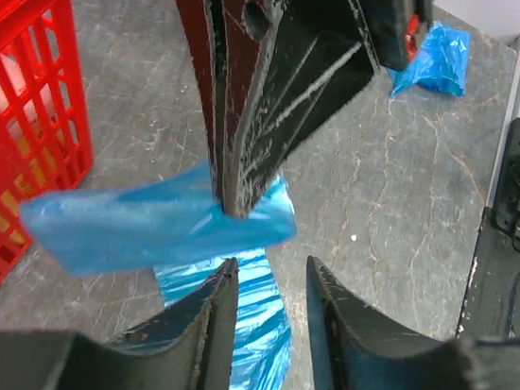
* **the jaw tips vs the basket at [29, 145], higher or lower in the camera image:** lower
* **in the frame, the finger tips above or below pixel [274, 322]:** above
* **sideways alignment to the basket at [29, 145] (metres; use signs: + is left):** 0.168
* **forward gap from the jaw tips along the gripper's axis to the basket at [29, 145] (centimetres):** 12.3
